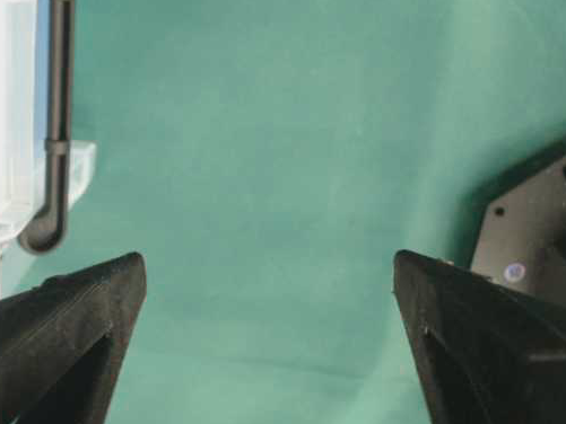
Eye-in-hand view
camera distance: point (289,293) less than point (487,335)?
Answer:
no
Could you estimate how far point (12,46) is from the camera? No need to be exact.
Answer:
22 cm
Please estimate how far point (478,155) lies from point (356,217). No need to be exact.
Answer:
7 cm
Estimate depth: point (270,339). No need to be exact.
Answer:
44 cm
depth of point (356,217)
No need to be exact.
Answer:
42 cm
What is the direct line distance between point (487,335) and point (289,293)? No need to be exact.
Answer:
33 cm
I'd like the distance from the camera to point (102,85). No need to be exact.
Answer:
39 cm
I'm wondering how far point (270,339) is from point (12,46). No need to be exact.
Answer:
27 cm
